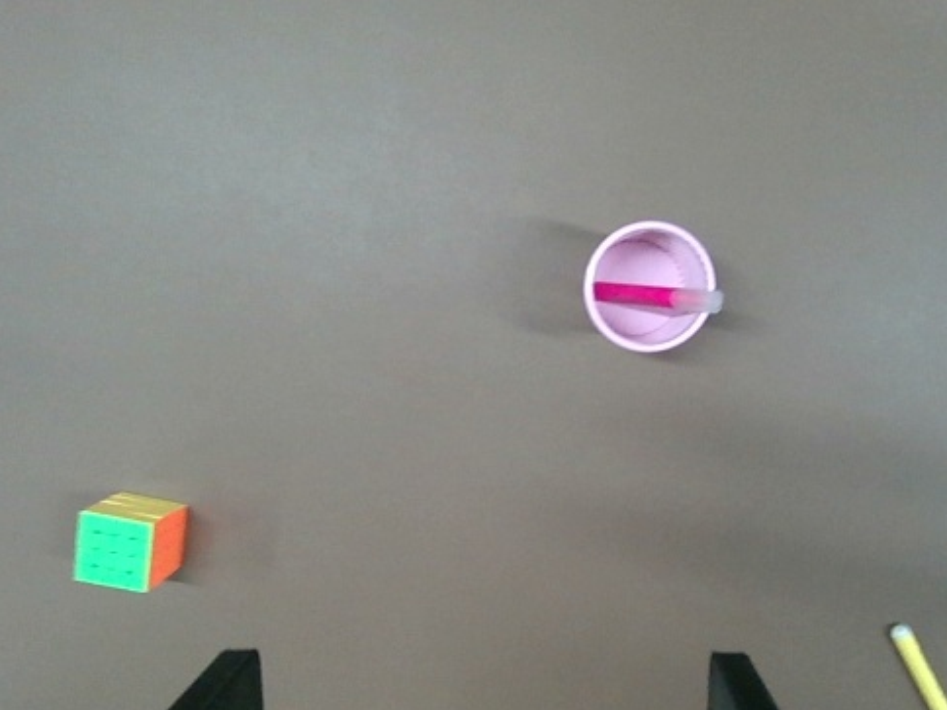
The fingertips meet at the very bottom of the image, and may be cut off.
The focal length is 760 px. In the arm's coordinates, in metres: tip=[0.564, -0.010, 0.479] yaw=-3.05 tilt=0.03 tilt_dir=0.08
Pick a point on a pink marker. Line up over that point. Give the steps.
Pink marker: pixel (650, 298)
Spot straight below the gripper: (538, 436)
Gap right in the picture ≈ 0.086 m
Gap up in the picture ≈ 0.110 m
Picture right, in the arm's axes = (cos(yaw), sin(yaw)) = (cos(-3.05), sin(-3.05)) = (-0.996, -0.091)
Picture up, in the arm's axes = (-sin(yaw), cos(yaw)) = (0.091, -0.996)
Move = gap right × picture right + gap up × picture up = 0.086 × (-0.996, -0.091) + 0.110 × (0.091, -0.996) = (-0.076, -0.117) m
Goal = tip + move = (0.564, -0.010) + (-0.076, -0.117) = (0.488, -0.127) m
Length of the move = √((-0.076)² + (-0.117)²) = 0.140 m
Already lined up (within 0.02 m)? 0.140 ≥ 0.02, so no
